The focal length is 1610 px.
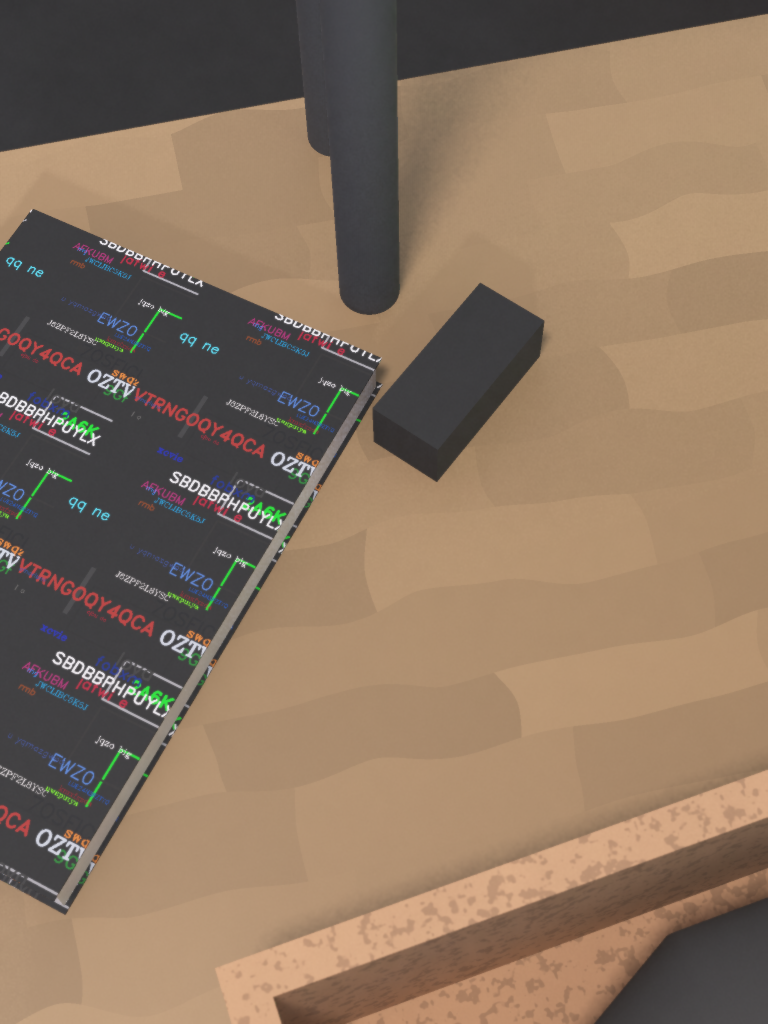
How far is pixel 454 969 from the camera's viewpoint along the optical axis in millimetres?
448

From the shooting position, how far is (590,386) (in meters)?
0.561

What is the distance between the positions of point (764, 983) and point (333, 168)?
278 millimetres

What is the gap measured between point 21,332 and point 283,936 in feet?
0.735

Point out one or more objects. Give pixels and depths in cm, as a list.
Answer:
- block (457, 381): 53.7 cm

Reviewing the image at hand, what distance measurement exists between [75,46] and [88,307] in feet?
3.415

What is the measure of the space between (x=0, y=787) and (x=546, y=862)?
0.171 m

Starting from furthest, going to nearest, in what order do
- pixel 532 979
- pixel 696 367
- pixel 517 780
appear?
1. pixel 696 367
2. pixel 517 780
3. pixel 532 979

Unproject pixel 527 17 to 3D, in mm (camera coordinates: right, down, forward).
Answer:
(136, -468, 1521)

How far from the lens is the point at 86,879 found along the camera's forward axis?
48.5 cm

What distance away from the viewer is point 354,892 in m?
0.482

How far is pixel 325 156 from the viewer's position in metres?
0.609

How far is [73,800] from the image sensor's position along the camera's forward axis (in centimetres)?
47.8

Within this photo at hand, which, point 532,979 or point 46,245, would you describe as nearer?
point 532,979

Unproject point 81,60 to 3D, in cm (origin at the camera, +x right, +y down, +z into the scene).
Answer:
(-28.3, -42.3, 150.6)

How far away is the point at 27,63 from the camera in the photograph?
1505mm

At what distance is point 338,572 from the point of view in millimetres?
530
